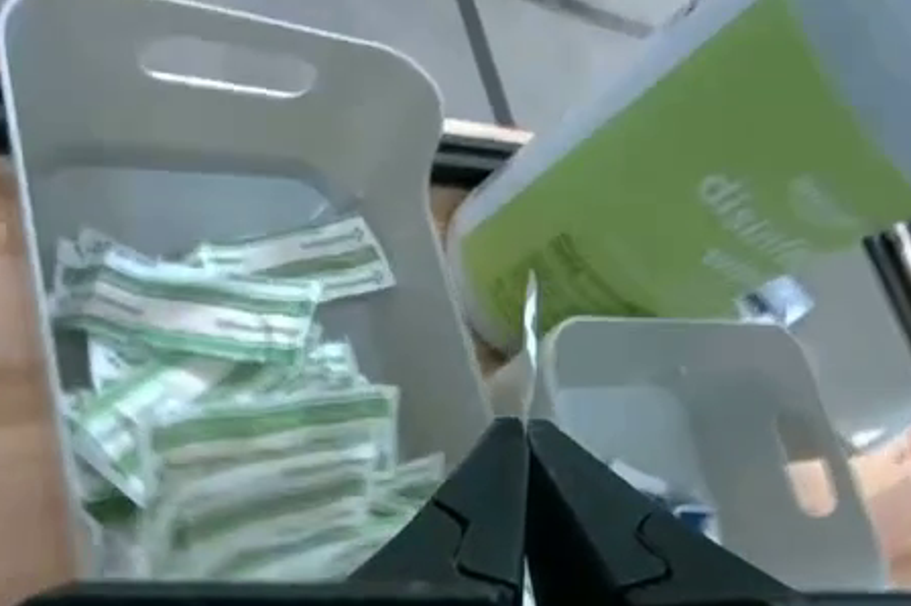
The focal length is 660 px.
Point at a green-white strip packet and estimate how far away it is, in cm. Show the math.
Location: (165, 308)
Opposite edges: (60, 288), (309, 326)
Apparent size = sqrt((309 - 60)^2 + (326 - 288)^2) = 252 px
Real size ≈ 7.7 cm
Depth = focal length * real size / apparent size = 660 * 7.7 / 252 = 20.2 cm
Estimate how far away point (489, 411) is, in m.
0.24
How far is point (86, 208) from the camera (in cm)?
22.6
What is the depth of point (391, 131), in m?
0.25
